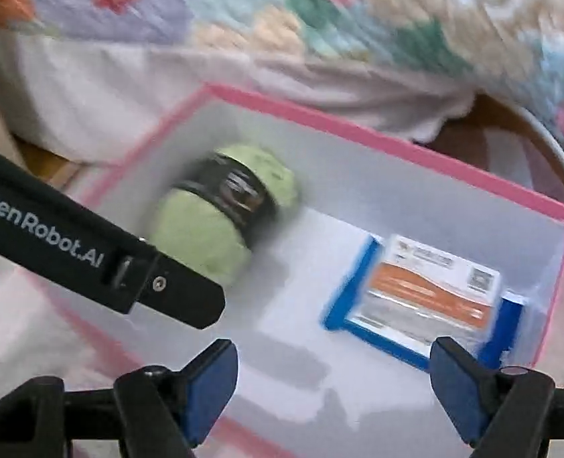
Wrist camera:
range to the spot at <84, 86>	43.6 cm
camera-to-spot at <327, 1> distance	33.3 cm
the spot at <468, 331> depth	28.9 cm
